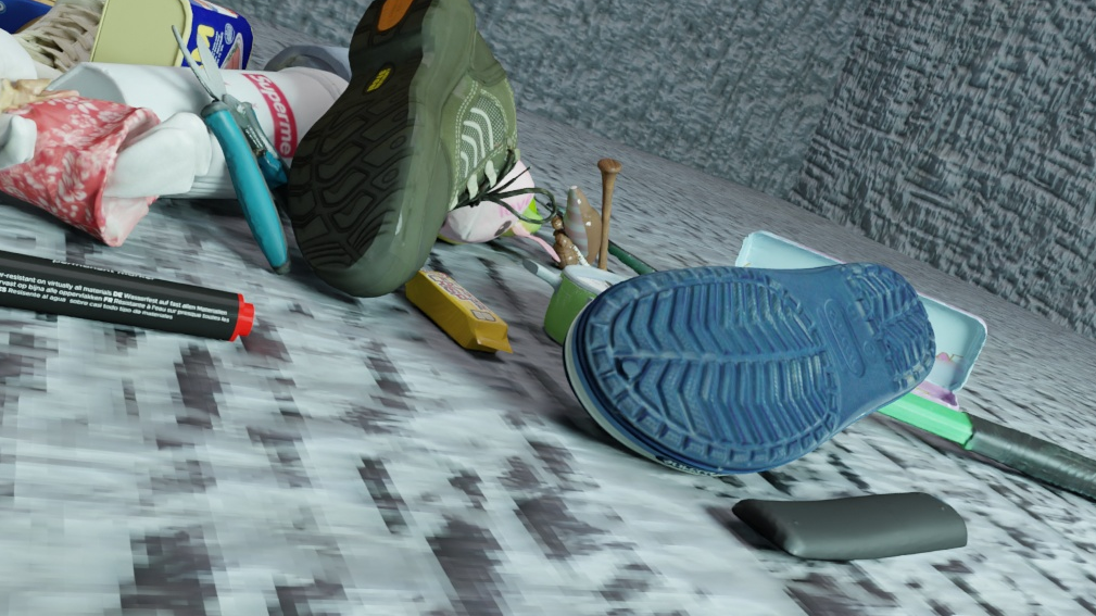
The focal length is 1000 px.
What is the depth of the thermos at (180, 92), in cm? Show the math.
Edge pixels: (49, 87), (342, 92)
True span across the view ≈ 18.5 cm
Span in the image = √((342 - 49)² + (92 - 87)²) = 293 px
Distance from the camera = focal length · true span / span in the image = 1000 · 18.5 / 293 = 63.1 cm
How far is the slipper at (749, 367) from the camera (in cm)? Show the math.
Edge pixels: (565, 372), (933, 365)
True span across the view ≈ 19.9 cm
Span in the image = √((933 - 565)² + (372 - 365)²) = 368 px
Distance from the camera = focal length · true span / span in the image = 1000 · 19.9 / 368 = 54.1 cm
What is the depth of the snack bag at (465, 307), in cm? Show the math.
Edge pixels: (414, 276), (509, 352)
True span across the view ≈ 6.8 cm
Span in the image = √((509 - 414)² + (352 - 276)²) = 122 px
Distance from the camera = focal length · true span / span in the image = 1000 · 6.8 / 122 = 55.7 cm
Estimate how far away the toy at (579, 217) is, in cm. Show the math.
Edge pixels: (601, 158), (588, 264)
True span across the view ≈ 8.8 cm
Span in the image = √((601 - 588)² + (264 - 158)²) = 107 px
Distance from the camera = focal length · true span / span in the image = 1000 · 8.8 / 107 = 82.2 cm
